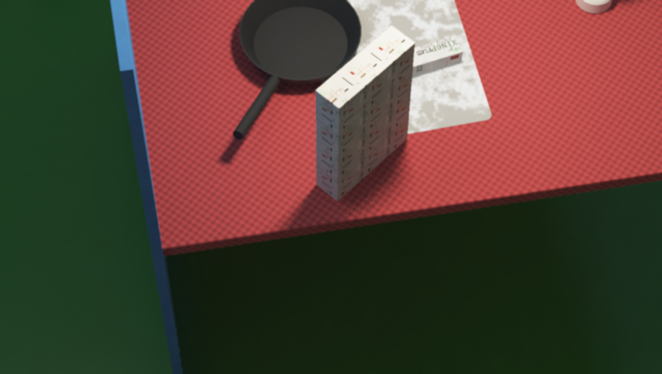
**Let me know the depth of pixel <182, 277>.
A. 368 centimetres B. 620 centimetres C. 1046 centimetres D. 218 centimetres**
A. 368 centimetres

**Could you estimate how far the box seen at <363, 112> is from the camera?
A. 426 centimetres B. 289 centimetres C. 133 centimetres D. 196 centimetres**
B. 289 centimetres

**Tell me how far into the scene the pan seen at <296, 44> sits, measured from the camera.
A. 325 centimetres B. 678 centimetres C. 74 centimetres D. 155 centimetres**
A. 325 centimetres

